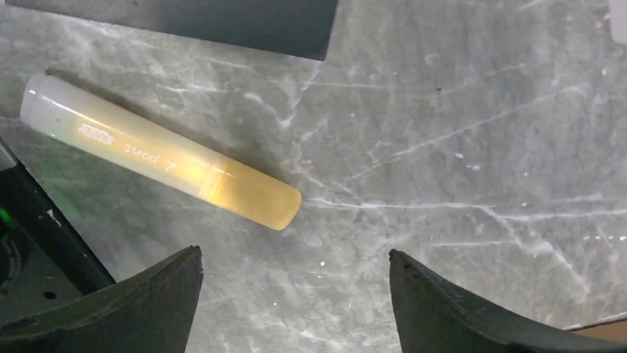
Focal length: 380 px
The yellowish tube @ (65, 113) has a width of 2 centimeters.
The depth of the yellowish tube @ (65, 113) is 14 centimeters.
